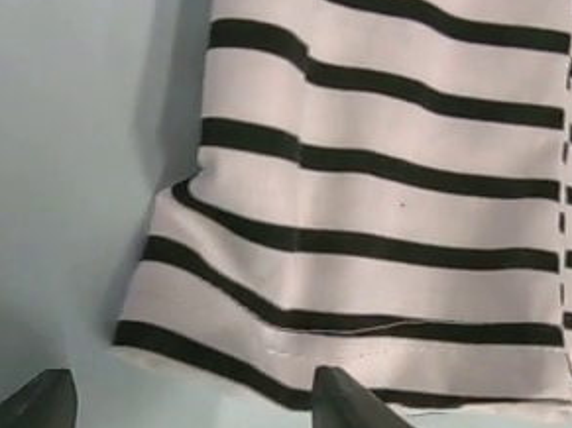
Operator: Which is the more faraway one, pixel (89, 360) or pixel (451, 326)?
Robot: pixel (451, 326)
Operator: which one is more distant pixel (280, 262) or pixel (12, 134)
Robot: pixel (280, 262)
Operator: Where along the depth axis is pixel (494, 287), counting from the camera?
Robot: 19.9 cm
Operator: In this picture, how far from the camera is pixel (515, 242)?
Robot: 20.1 cm
Operator: Camera distance of pixel (223, 53)?
Robot: 15.5 cm
